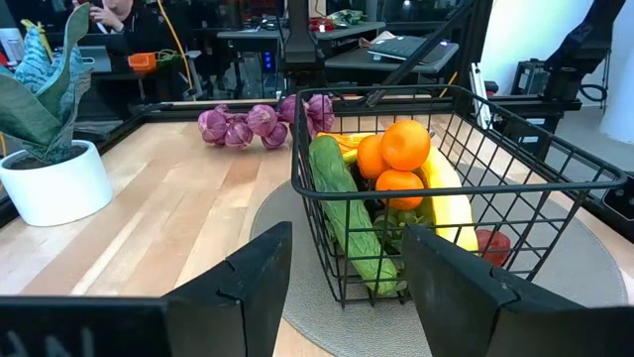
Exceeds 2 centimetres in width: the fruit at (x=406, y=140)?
Yes.
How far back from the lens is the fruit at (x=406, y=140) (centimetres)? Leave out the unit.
28.7
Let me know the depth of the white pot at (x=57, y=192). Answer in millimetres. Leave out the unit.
367
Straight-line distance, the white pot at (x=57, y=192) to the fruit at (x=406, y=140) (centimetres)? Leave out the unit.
39.2
